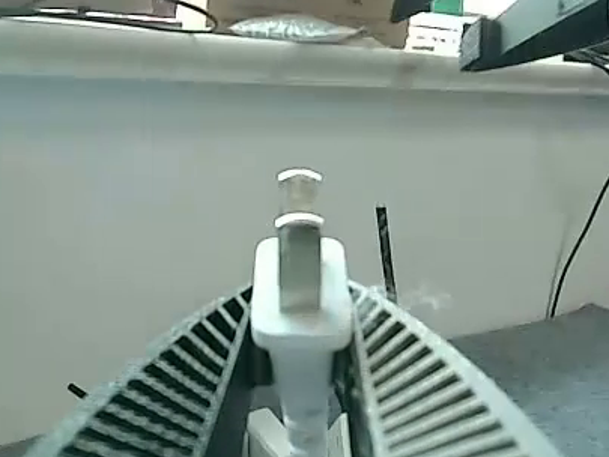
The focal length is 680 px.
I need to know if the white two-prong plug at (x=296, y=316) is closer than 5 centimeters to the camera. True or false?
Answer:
false
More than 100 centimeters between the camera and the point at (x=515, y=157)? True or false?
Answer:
false
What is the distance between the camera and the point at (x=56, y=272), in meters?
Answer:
Approximately 0.445 meters.
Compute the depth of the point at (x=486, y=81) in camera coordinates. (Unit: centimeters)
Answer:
56.6 centimeters.
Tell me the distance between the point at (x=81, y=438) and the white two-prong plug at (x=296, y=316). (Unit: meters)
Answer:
0.039 meters
